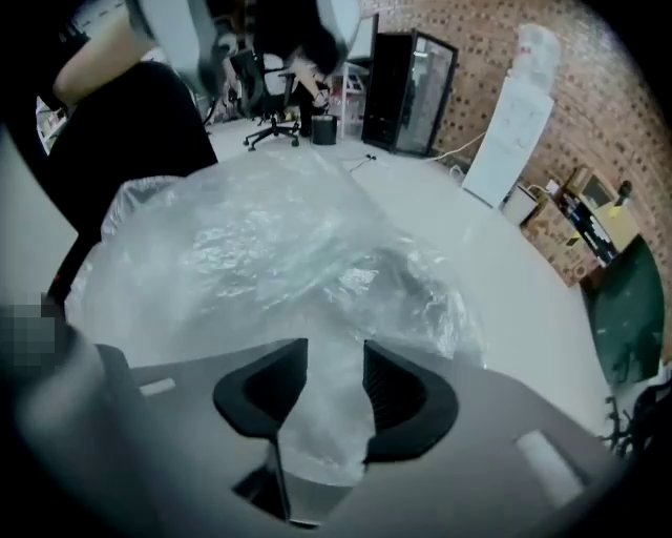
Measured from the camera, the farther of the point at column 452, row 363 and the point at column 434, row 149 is the point at column 434, row 149.
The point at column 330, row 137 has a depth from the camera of 119.4 cm.
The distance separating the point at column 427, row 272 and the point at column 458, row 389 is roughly 35.5 cm.
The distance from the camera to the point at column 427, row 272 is 47.9 cm.
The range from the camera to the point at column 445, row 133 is 102.6 cm.
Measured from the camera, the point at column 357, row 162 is 101.3 cm away.
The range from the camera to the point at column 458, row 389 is 28.4 cm.
